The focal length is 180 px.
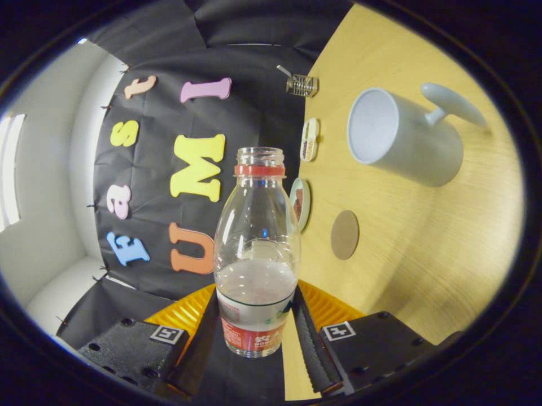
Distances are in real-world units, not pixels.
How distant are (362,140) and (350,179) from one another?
0.786 ft

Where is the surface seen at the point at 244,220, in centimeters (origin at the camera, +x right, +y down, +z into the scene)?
(-1.5, 1.1, 10.0)

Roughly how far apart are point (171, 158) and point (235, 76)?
0.622m

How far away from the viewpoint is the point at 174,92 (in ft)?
2.560

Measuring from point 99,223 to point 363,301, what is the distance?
5.335 ft

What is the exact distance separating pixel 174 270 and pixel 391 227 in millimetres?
1124

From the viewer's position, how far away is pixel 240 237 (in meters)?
0.099

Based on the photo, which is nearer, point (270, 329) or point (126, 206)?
point (270, 329)

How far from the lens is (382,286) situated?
21.4 cm

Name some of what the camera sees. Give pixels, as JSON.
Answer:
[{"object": "table", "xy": [428, 253]}]

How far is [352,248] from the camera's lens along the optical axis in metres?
0.324

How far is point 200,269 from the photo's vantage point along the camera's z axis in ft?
3.032

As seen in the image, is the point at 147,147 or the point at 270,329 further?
the point at 147,147

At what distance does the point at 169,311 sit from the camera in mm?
81

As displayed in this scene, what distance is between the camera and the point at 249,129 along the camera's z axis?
80.2cm

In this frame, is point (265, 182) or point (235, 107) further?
point (235, 107)

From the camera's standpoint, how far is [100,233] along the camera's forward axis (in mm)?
956

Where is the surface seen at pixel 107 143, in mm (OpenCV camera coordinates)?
(-1123, -507, 846)
